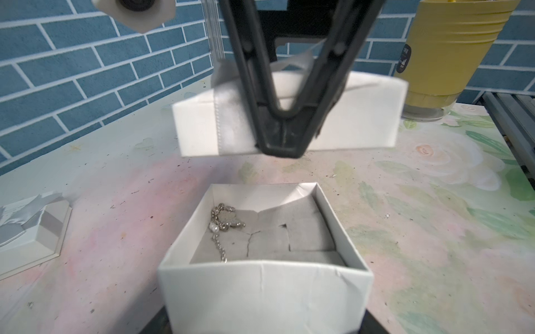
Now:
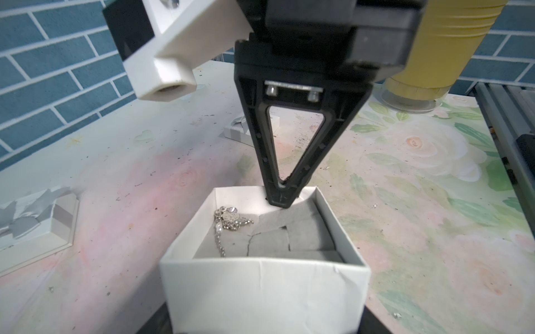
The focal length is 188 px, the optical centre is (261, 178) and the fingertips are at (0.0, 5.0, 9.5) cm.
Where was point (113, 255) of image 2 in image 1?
[102, 267]
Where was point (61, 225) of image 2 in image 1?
[48, 233]
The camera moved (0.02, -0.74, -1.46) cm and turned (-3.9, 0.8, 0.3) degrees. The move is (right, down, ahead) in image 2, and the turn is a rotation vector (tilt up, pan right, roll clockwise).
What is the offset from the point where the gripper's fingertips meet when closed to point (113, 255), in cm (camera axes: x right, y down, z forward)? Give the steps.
In image 1: (102, 267)
Lens distortion: small, but non-square pixels can throw off triangulation
Depth by eye ~ 20.4 cm
Right of the camera ~ -16.1 cm
Down from the camera ~ 7.8 cm
From the fingertips = (right, down, depth) - fingertips = (-16.1, 7.8, 20.4) - (0.0, 5.0, 9.5) = (-16.1, 2.8, 10.9) cm
Between the fingers? no
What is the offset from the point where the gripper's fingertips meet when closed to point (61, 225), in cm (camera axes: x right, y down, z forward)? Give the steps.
In image 1: (48, 233)
Lens distortion: small
With the camera's turn undone = (48, 233) rotated by (3.9, -0.8, -0.3) degrees = (46, 221)
Shift in x = 46 - 61 = -15 px
Pixels from centre = 46 - 261 = -215 px
Depth = (focal length * move right - pixels from centre * move ahead) / shift = (188 * 0.02 - (-215) * (-1.46)) / (-15) = (3.76 - 313.9) / (-15) = -310.14 / (-15) = 20.7 cm
Right of the camera ~ -22.1 cm
Down from the camera ~ 4.8 cm
From the fingertips = (right, down, depth) - fingertips = (-22.1, 4.8, 20.7) - (0.0, 5.0, 9.5) = (-22.1, -0.2, 11.2) cm
Between the fingers? no
